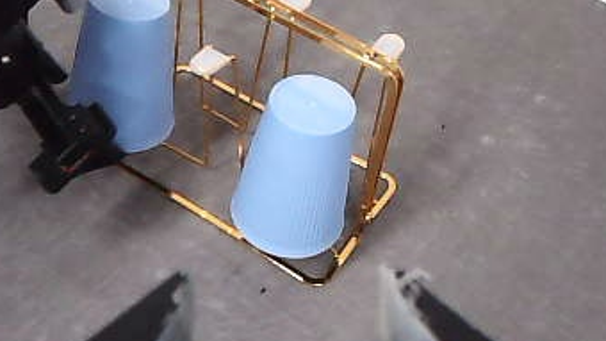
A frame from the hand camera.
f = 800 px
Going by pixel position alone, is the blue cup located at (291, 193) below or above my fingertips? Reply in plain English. The blue cup located at (291, 193) appears above the fingertips in the picture.
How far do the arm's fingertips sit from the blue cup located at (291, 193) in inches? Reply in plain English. Around 14.8 inches, I'd say.
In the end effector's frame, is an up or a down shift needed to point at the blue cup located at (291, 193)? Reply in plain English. Move down.
